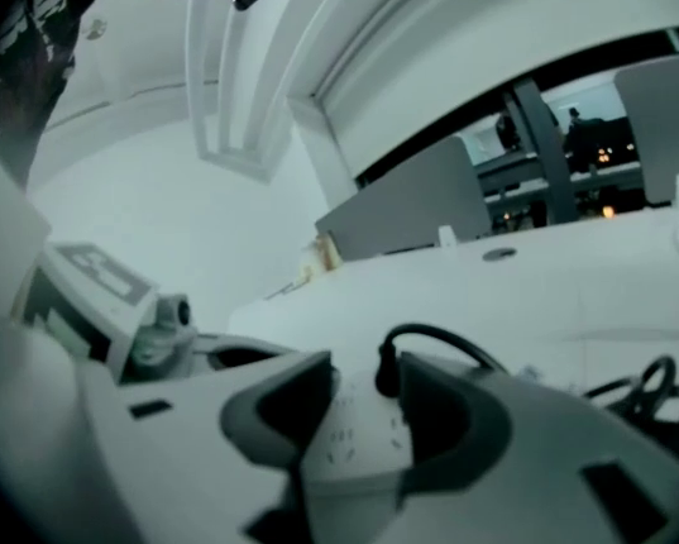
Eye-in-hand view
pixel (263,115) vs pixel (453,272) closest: Pixel (453,272)
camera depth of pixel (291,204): 135 cm
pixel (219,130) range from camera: 113 cm
